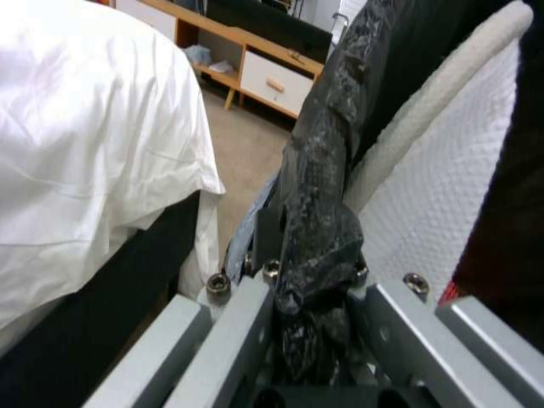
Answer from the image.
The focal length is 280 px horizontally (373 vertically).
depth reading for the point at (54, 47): 11.1 inches
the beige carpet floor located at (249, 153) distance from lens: 60.5 inches
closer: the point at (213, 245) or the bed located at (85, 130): The bed located at (85, 130)
